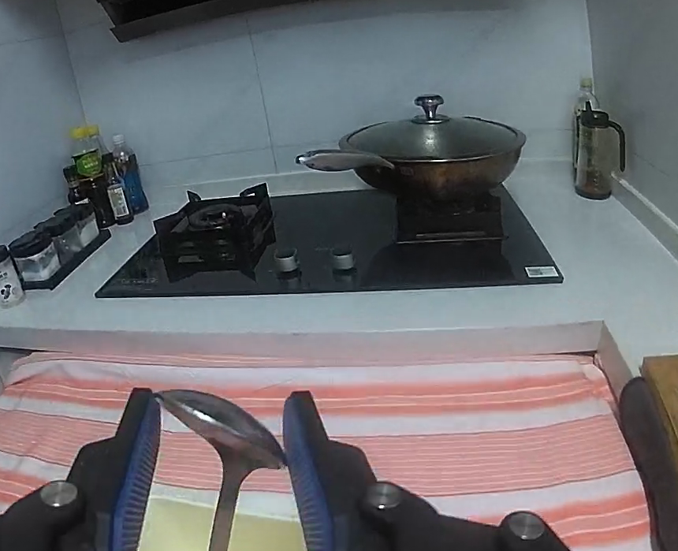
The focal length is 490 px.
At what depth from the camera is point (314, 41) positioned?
38.52 inches

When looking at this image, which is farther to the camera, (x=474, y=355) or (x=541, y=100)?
(x=541, y=100)

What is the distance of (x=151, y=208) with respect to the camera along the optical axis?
44.57 inches

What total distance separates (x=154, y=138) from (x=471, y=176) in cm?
79.4

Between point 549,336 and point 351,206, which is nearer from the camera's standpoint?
point 549,336

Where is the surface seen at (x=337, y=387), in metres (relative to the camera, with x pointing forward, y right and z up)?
(0.580, 0.000, -0.135)

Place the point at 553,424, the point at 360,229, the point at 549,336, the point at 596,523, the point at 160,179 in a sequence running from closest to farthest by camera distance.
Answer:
the point at 596,523 < the point at 553,424 < the point at 549,336 < the point at 360,229 < the point at 160,179

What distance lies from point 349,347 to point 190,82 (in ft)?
2.545

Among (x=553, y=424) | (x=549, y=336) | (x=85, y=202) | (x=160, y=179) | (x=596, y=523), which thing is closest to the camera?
(x=596, y=523)

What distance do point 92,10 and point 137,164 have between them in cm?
42.7

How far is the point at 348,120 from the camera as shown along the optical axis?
1.060 metres

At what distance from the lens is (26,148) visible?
0.859m

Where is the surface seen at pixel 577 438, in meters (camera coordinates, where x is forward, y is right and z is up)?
(0.467, 0.272, -0.173)

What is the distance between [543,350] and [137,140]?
3.376ft

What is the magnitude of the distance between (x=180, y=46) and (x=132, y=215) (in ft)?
1.409

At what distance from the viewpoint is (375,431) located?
519 millimetres

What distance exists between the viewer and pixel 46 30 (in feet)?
2.962

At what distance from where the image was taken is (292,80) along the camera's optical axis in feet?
3.359

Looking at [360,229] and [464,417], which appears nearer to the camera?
[464,417]

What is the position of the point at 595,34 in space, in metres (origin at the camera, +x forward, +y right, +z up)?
(0.869, 0.603, 0.510)

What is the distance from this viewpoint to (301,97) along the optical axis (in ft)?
3.419

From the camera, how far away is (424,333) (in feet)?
1.954

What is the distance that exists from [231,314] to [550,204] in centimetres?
66.3
